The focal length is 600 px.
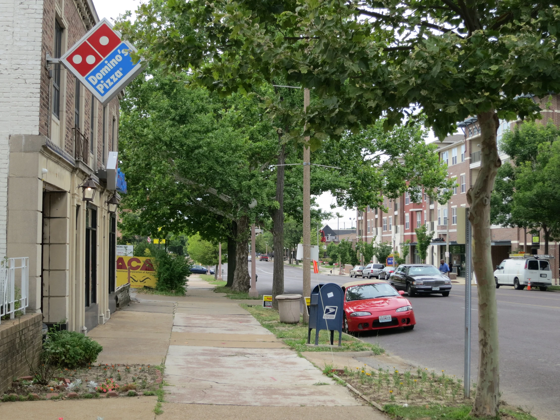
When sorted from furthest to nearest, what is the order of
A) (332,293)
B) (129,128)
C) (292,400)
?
(129,128), (332,293), (292,400)

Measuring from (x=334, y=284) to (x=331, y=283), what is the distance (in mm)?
610

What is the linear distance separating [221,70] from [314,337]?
7.63 meters

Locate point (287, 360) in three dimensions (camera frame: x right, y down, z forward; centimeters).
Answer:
(13, 264, 1056)

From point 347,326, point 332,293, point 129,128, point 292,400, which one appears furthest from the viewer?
point 129,128

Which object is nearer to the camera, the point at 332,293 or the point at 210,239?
the point at 332,293

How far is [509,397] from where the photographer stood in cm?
799

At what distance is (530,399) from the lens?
782 centimetres

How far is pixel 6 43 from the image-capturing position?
368 inches

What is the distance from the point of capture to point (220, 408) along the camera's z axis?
22.9ft

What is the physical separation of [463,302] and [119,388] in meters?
19.2

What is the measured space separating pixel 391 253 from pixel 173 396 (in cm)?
6718

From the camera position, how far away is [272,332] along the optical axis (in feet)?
49.2

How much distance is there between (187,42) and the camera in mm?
7598

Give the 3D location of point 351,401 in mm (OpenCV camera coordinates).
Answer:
(874, 2355, 7387)

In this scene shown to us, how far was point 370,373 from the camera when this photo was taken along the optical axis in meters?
8.96

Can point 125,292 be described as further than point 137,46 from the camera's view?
Yes

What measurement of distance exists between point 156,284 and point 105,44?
21754 mm

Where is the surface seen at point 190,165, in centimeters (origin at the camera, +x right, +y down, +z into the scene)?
(-369, -184, 2477)

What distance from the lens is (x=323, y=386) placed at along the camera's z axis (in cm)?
830

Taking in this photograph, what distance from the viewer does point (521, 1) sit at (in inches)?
253

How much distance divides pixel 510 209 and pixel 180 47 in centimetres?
3593

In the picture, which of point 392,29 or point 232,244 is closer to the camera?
point 392,29
